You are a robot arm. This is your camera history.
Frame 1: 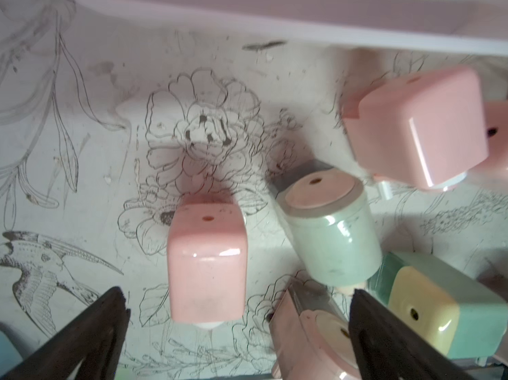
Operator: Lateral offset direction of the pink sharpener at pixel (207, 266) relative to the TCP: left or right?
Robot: Left
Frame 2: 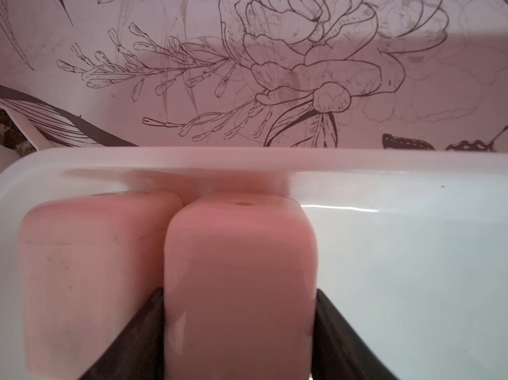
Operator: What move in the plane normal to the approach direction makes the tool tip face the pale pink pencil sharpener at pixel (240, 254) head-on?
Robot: Right by 0.0 inches / up by 1.4 inches
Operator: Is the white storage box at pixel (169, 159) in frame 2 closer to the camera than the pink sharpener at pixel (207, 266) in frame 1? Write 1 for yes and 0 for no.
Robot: 1
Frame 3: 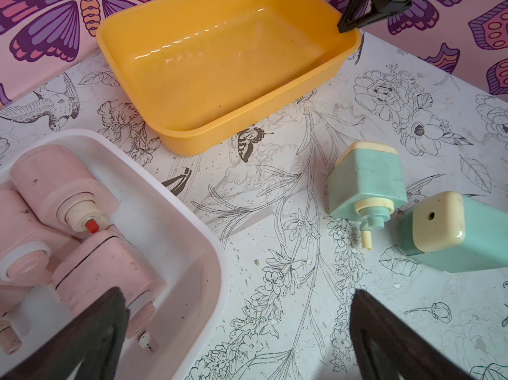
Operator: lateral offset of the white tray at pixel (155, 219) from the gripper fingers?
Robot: Left by 3.9 inches
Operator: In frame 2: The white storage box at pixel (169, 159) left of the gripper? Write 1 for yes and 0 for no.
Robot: 1
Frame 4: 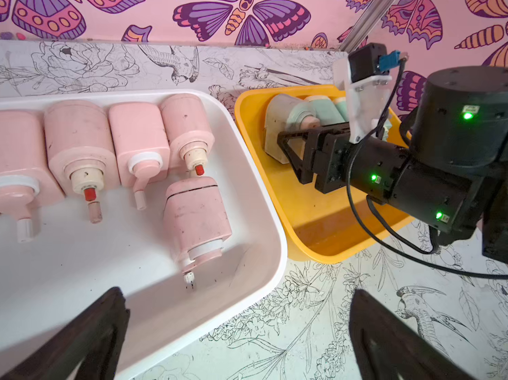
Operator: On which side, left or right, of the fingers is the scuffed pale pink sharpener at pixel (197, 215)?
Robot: Left
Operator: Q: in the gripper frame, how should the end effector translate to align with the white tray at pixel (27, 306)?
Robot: Left by 7.5 inches / down by 4.3 inches
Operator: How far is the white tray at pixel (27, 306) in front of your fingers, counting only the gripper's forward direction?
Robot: ~2.8 inches
